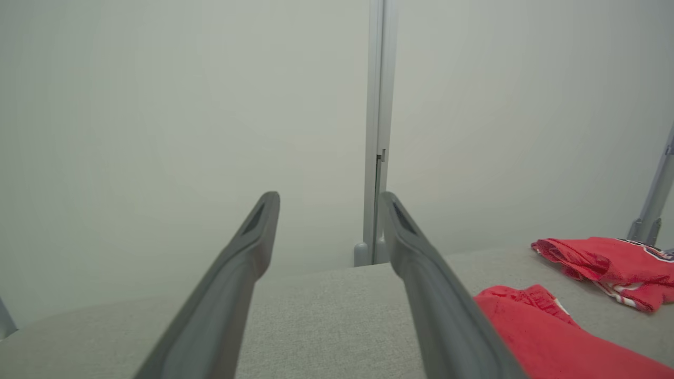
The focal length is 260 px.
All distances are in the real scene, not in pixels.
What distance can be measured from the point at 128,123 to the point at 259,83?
289 mm

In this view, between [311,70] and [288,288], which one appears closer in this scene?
[288,288]

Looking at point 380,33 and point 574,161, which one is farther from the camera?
point 574,161

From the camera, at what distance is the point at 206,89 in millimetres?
538

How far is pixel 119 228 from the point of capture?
587mm

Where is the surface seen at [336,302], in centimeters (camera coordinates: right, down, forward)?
(-0.1, 16.2, 34.6)

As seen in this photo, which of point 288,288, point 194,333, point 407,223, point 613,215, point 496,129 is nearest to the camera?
point 194,333

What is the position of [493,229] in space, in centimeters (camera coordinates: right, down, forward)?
(49.8, 14.7, 81.1)

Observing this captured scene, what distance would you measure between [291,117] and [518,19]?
619mm

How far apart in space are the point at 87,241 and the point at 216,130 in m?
0.411

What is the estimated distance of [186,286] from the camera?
0.660 meters

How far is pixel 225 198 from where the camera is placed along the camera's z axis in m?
0.613

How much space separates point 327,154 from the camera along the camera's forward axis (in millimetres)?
628

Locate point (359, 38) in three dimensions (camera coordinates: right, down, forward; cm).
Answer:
(4.9, -32.3, 56.8)

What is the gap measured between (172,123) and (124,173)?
0.158 metres

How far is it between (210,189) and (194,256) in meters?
0.186

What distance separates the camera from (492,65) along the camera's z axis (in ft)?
2.122

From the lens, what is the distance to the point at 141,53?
1.630ft

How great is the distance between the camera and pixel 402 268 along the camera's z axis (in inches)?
3.15

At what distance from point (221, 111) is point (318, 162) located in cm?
24.4

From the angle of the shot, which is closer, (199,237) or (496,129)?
(199,237)

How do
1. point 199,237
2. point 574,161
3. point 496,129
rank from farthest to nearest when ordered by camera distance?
point 574,161 > point 496,129 > point 199,237

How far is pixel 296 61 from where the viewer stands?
0.557 metres
